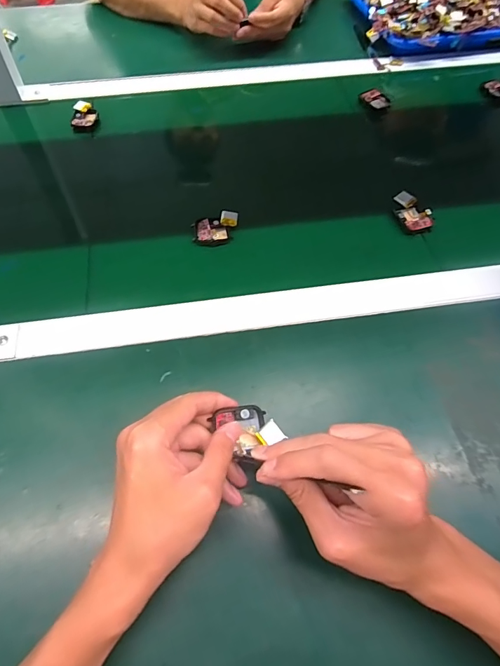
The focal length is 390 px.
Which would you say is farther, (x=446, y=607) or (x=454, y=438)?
(x=454, y=438)

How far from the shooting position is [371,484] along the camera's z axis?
25.8cm

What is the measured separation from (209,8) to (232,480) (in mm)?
681

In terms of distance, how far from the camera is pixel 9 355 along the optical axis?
37.9cm

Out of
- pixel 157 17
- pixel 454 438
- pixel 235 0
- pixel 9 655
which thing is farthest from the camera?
pixel 157 17

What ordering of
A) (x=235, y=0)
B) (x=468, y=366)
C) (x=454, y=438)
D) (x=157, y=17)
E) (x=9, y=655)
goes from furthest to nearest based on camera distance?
(x=157, y=17)
(x=235, y=0)
(x=468, y=366)
(x=454, y=438)
(x=9, y=655)

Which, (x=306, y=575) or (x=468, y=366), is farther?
(x=468, y=366)

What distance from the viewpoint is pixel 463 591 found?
0.979 ft

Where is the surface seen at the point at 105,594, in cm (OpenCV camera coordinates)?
(-9.1, 15.4, 25.8)

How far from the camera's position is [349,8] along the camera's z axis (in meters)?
0.717

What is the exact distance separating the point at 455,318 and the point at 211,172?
100.6 centimetres

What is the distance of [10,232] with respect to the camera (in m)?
0.736

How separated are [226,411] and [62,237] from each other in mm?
677

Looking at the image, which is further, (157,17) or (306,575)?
(157,17)

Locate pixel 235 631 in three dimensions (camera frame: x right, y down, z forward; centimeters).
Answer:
(-1.5, 20.9, 32.2)

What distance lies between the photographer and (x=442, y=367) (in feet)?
1.449

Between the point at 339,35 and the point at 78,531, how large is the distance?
0.869 m

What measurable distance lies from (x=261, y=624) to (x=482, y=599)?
14.8 centimetres

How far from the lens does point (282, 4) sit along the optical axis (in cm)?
59.6

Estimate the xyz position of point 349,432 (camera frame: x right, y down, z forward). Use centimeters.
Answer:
(6.7, 6.5, 30.6)

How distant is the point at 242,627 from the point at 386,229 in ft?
1.393

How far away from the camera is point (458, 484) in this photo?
0.388m

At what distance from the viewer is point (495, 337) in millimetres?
464
